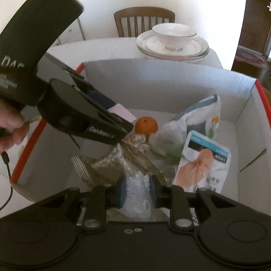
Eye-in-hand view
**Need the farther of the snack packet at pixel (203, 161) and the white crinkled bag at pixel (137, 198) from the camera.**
The snack packet, I'd say.

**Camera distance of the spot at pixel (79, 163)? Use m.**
About 0.194 metres from the camera.

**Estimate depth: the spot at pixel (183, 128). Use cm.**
I'd say 16.2 centimetres.

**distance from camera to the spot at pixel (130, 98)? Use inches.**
10.7 inches or so.

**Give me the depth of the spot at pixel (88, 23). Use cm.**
Estimated at 103.2 centimetres.

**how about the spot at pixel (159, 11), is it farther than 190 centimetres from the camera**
No.

